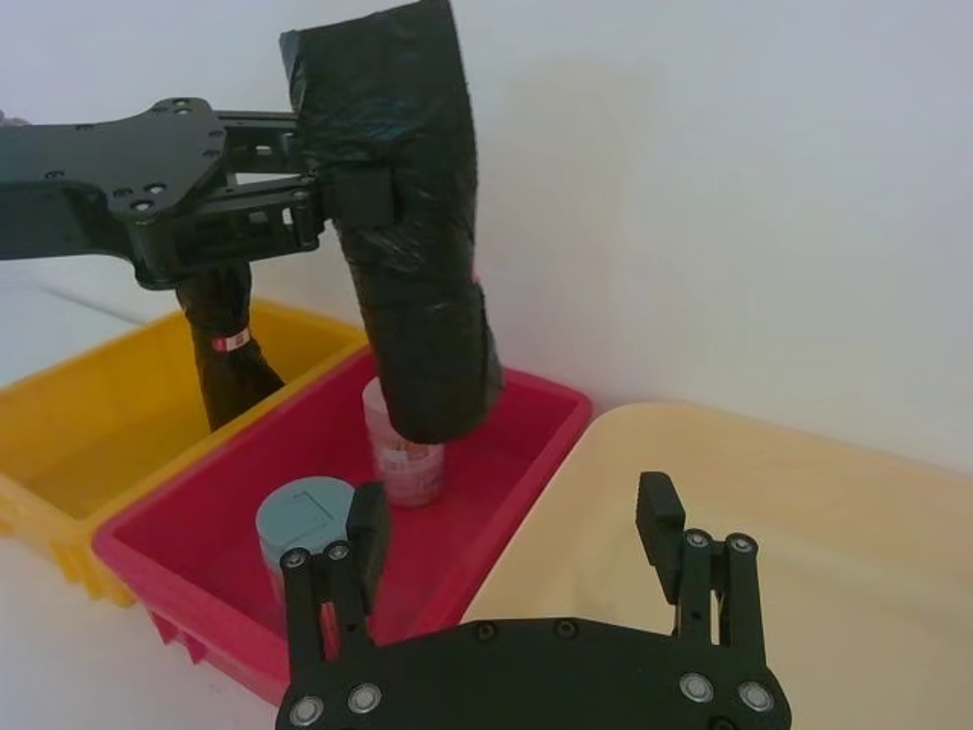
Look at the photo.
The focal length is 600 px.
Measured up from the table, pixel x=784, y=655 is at 0 mm.
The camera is 309 mm above the table.
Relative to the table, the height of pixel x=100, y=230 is 237 mm.
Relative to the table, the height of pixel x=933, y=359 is 137 mm.
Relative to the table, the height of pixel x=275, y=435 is 52 mm.
